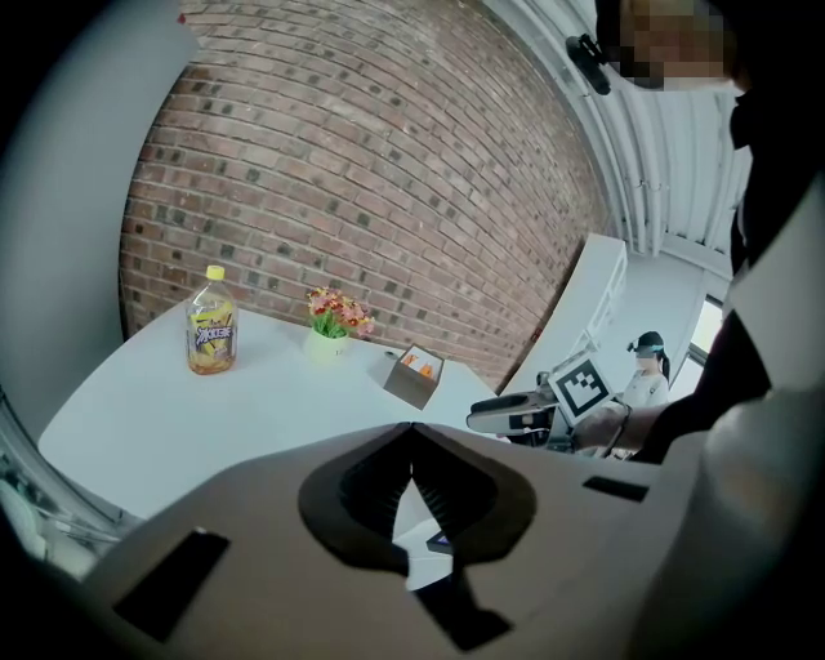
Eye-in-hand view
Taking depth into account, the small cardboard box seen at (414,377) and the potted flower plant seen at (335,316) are 25.5 cm apart.
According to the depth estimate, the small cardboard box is 50.1 cm from the camera.
